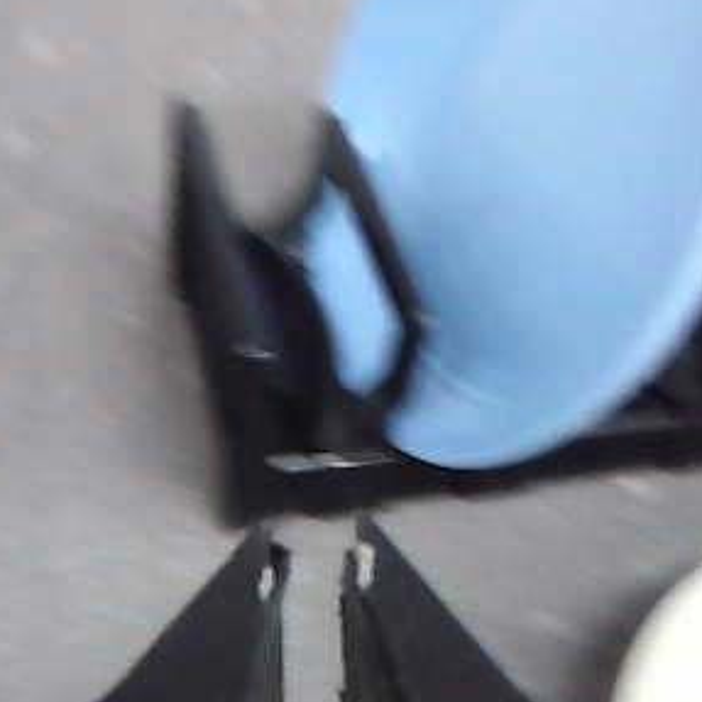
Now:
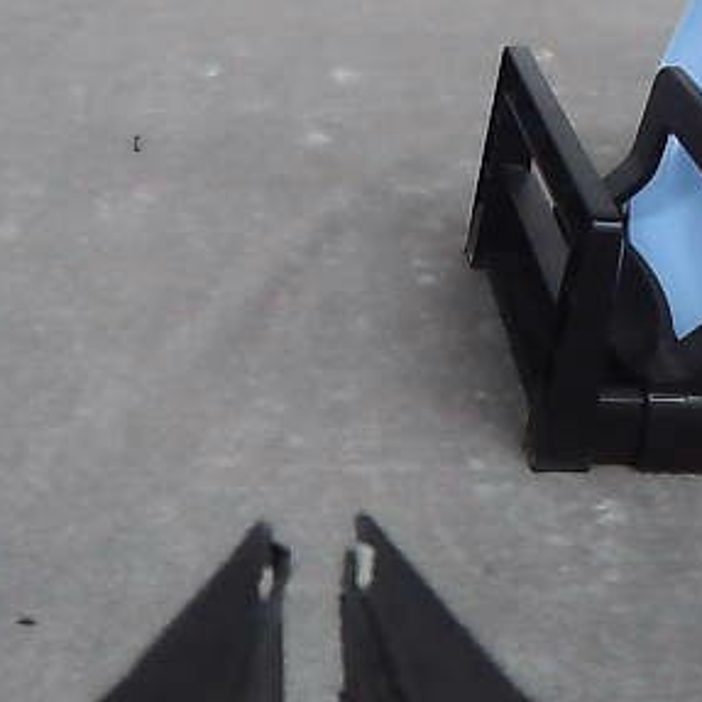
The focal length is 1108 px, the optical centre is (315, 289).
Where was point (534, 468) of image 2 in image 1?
[226, 530]
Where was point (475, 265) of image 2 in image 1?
[178, 297]
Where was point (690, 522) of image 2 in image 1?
hidden
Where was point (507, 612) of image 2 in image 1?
hidden
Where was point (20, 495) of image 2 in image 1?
out of view
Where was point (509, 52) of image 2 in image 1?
[183, 104]
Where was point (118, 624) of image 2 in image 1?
out of view
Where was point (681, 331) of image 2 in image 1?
[354, 381]
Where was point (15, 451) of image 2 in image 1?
out of view
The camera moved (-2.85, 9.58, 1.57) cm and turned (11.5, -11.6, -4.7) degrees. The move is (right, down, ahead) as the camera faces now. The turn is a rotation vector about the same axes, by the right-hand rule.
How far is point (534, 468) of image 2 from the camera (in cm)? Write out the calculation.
Match in image 1: (226, 530)
Lens distortion: small
Corrected for the turn = (226, 530) rotated by (-11.5, 11.6, 4.7) degrees = (423, 779)
Parallax in y = 779 - 468 = 311 px
Pixels from centre = 779 - 289 = 490 px
Depth = (focal length * move down - pixels from centre * move ahead) / parallax = (1108 * 9.58 - 490 * 1.57) / 311 = (10614.64 - 769.3) / 311 = 9845.34 / 311 = 31.7 cm
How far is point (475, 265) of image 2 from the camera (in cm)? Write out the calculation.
Match in image 1: (178, 297)
Lens distortion: small
Corrected for the turn = (178, 297) rotated by (-11.5, 11.6, 4.7) degrees = (394, 520)
Parallax in y = 520 - 265 = 255 px
Pixels from centre = 520 - 289 = 231 px
Depth = (focal length * move down - pixels from centre * move ahead) / parallax = (1108 * 9.58 - 231 * 1.57) / 255 = (10614.64 - 362.67) / 255 = 10251.97 / 255 = 40.2 cm
